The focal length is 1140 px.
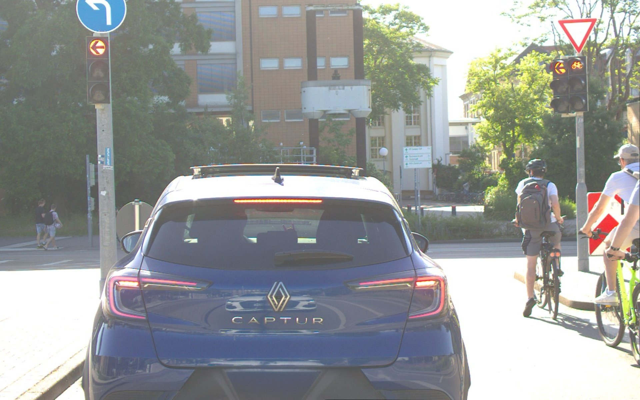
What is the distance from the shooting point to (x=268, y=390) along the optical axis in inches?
192

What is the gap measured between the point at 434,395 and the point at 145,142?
4973 cm

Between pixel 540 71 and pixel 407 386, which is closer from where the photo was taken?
pixel 407 386

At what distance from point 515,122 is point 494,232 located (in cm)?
3801

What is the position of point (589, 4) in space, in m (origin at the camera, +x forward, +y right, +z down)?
(69.48, 16.52, -11.58)

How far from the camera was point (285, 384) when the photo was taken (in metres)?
4.92

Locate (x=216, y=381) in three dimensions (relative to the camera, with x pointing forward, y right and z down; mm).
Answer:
(4899, -437, 789)

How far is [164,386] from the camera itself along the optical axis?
15.9ft

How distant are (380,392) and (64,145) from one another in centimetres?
4713

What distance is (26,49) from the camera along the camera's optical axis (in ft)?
167

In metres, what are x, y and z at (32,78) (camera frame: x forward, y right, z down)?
(50.64, -12.66, -5.15)

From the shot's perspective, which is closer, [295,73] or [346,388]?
[346,388]

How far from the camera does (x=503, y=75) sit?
257 feet

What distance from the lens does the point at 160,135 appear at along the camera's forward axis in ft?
179

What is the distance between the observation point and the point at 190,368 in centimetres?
486

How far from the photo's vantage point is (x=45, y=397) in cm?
754

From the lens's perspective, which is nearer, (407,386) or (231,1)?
(407,386)

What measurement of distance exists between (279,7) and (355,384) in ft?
251

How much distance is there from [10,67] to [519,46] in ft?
106

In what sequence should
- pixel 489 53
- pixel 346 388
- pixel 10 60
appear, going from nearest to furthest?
pixel 346 388 → pixel 10 60 → pixel 489 53

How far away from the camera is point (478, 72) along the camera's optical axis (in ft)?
260

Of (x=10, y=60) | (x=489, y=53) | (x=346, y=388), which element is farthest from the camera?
(x=489, y=53)

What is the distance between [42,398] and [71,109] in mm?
46242
